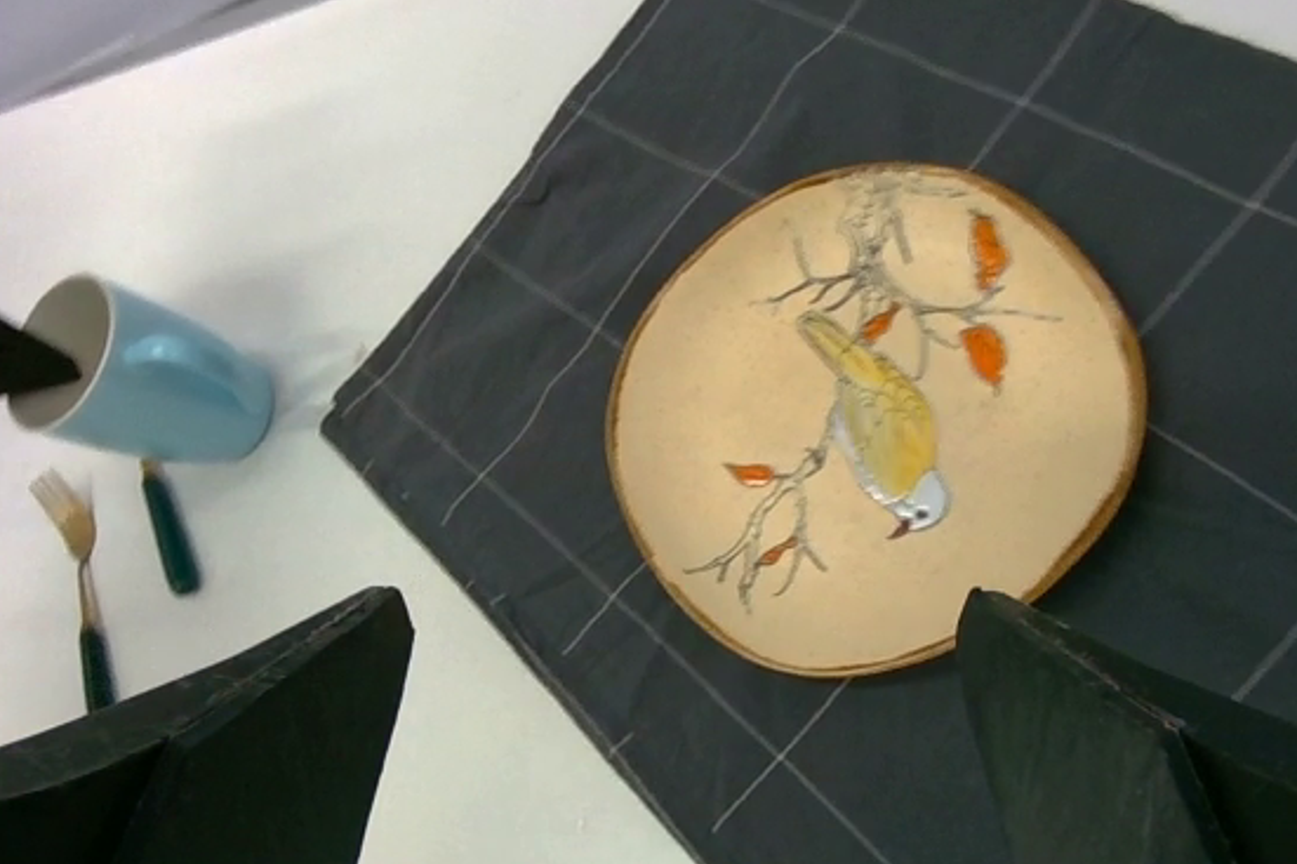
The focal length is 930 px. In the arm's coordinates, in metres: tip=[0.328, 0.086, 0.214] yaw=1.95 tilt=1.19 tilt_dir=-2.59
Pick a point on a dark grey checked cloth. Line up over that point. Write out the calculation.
Dark grey checked cloth: at (1251, 222)
Where the gripper would land: (920, 689)
Offset right in the picture ≈ 0.128 m
Offset up in the picture ≈ 0.157 m
Picture right, in the arm's axes = (cos(yaw), sin(yaw)) = (cos(1.95), sin(1.95)) = (-0.370, 0.929)
Picture up, in the arm's axes = (-sin(yaw), cos(yaw)) = (-0.929, -0.370)
Move = offset right * picture right + offset up * picture up = 0.128 * (-0.370, 0.929) + 0.157 * (-0.929, -0.370) = (-0.193, 0.061) m
New position = tip + move = (0.328, 0.086) + (-0.193, 0.061) = (0.135, 0.147) m
Distance to move = sqrt((-0.193)^2 + 0.061^2) = 0.202 m
Lined up already (within 0.02 m)? 0.202 >= 0.02, so no
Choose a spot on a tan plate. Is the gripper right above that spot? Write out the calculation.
Tan plate: at (874, 410)
Where the gripper would land: (920, 689)
Offset right in the picture ≈ -0.008 m
Offset up in the picture ≈ 0.106 m
Picture right, in the arm's axes = (cos(yaw), sin(yaw)) = (cos(1.95), sin(1.95)) = (-0.370, 0.929)
Picture up, in the arm's axes = (-sin(yaw), cos(yaw)) = (-0.929, -0.370)
Move = offset right * picture right + offset up * picture up = -0.008 * (-0.370, 0.929) + 0.106 * (-0.929, -0.370) = (-0.096, -0.047) m
New position = tip + move = (0.328, 0.086) + (-0.096, -0.047) = (0.232, 0.039) m
Distance to move = sqrt((-0.096)^2 + (-0.047)^2) = 0.107 m
Lined up (within 0.02 m)? 0.107 >= 0.02, so no
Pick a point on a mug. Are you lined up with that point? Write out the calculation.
Mug: at (156, 380)
Where the gripper would land: (920, 689)
Offset right in the picture ≈ -0.331 m
Offset up in the picture ≈ 0.149 m
Picture right, in the arm's axes = (cos(yaw), sin(yaw)) = (cos(1.95), sin(1.95)) = (-0.370, 0.929)
Picture up, in the arm's axes = (-sin(yaw), cos(yaw)) = (-0.929, -0.370)
Move = offset right * picture right + offset up * picture up = -0.331 * (-0.370, 0.929) + 0.149 * (-0.929, -0.370) = (-0.016, -0.363) m
New position = tip + move = (0.328, 0.086) + (-0.016, -0.363) = (0.312, -0.277) m
Distance to move = sqrt((-0.016)^2 + (-0.363)^2) = 0.363 m
Lined up (within 0.02 m)? 0.363 >= 0.02, so no
